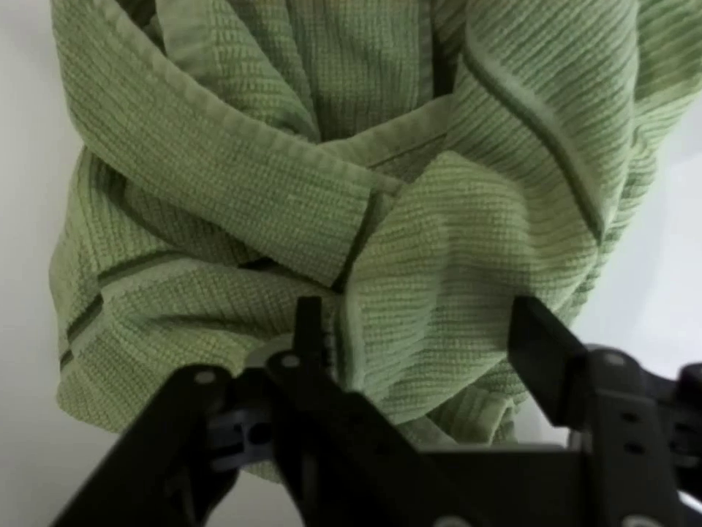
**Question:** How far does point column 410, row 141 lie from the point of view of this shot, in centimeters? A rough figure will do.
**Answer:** 18cm

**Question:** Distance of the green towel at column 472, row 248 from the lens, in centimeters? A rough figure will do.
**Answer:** 16cm

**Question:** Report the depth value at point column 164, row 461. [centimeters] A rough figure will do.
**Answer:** 9cm

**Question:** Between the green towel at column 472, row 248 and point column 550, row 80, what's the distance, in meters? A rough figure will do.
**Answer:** 0.05m

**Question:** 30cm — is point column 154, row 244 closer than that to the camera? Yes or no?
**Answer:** yes

